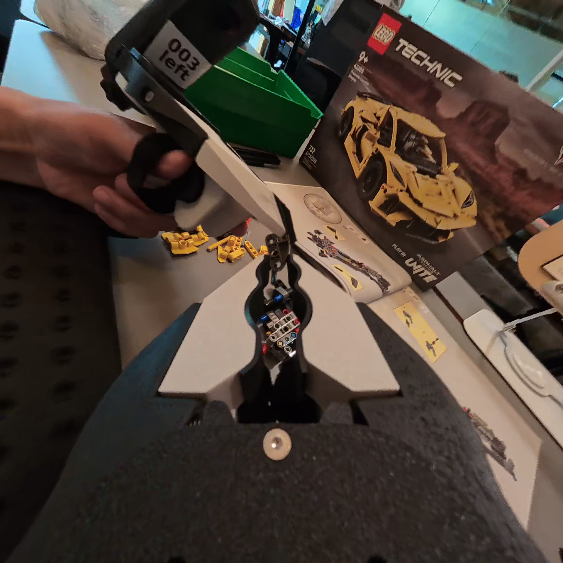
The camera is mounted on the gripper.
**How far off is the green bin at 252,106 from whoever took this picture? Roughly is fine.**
about 40 cm

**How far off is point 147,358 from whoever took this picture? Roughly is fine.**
about 7 cm

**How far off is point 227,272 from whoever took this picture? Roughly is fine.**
about 26 cm

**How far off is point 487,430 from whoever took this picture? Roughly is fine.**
about 28 cm

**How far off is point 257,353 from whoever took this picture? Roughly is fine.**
about 7 cm

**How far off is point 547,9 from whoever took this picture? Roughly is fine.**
about 275 cm

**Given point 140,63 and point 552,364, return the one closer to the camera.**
point 140,63

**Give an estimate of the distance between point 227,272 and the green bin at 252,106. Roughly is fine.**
about 32 cm

